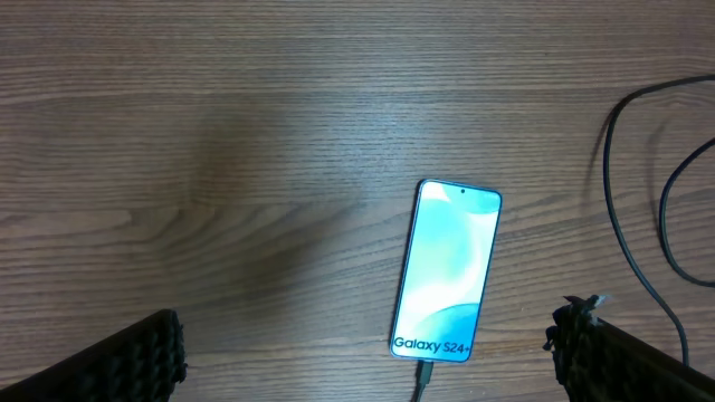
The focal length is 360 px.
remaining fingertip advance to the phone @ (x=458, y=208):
205 millimetres
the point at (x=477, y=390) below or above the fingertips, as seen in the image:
below
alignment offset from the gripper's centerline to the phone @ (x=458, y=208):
86 millimetres right and 69 millimetres down
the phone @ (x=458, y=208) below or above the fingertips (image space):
above
